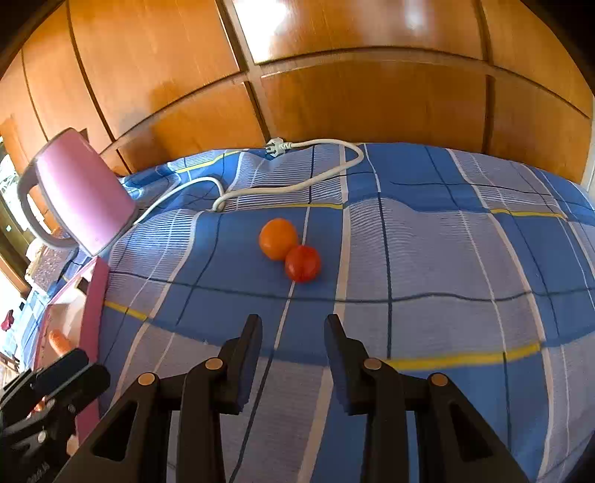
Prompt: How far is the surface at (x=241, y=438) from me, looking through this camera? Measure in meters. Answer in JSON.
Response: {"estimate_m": 0.109}

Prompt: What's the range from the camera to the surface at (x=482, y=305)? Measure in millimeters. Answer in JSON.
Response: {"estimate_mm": 125}

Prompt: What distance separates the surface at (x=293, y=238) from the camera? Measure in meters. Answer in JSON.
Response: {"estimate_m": 0.192}

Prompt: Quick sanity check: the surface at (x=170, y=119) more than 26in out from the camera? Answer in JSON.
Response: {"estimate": false}

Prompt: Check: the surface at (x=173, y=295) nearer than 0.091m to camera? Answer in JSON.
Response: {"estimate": false}

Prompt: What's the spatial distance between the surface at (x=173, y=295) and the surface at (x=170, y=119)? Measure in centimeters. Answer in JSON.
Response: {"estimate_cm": 35.0}

